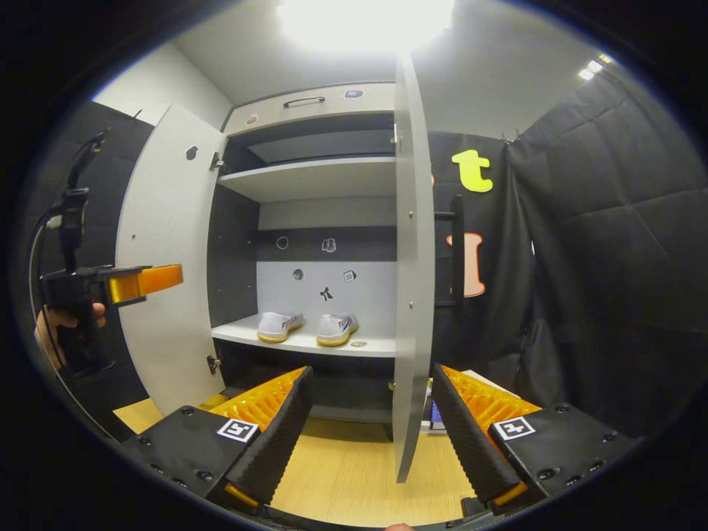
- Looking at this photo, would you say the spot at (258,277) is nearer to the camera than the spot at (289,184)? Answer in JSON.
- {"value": false}
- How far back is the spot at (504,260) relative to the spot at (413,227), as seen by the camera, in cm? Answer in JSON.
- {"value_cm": 69.5}
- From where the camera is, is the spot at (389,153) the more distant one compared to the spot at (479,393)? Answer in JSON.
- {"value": true}
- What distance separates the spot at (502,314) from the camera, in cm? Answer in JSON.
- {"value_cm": 88.8}
